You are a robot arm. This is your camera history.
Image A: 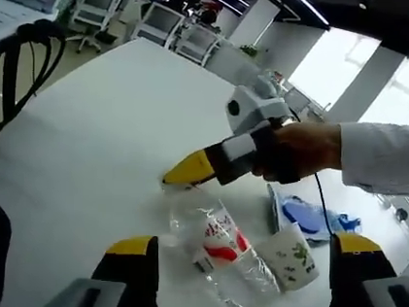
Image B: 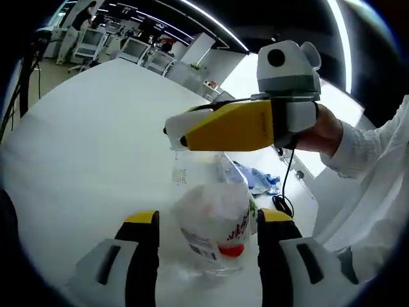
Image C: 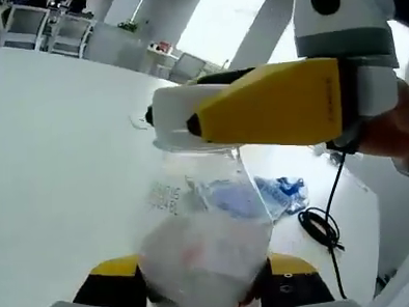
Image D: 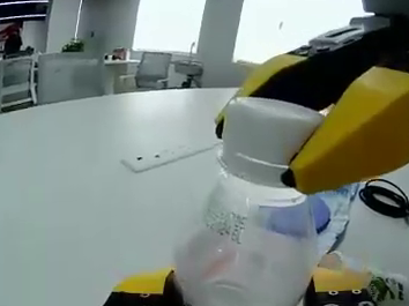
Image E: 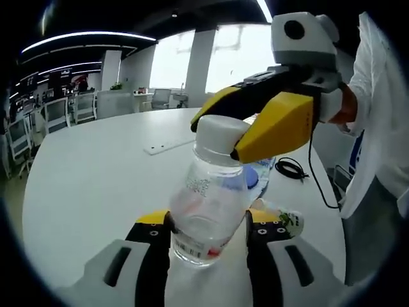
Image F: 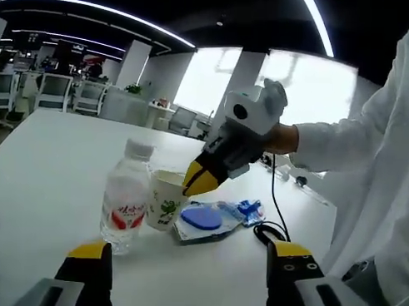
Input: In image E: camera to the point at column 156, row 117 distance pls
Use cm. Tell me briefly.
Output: 79.3 centimetres.
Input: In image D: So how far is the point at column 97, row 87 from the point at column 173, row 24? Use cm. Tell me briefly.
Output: Somewhere around 263.6 centimetres.
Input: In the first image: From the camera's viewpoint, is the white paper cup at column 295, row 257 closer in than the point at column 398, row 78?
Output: yes
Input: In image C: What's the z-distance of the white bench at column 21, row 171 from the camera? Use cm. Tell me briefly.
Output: Roughly 19.7 centimetres from the viewpoint.
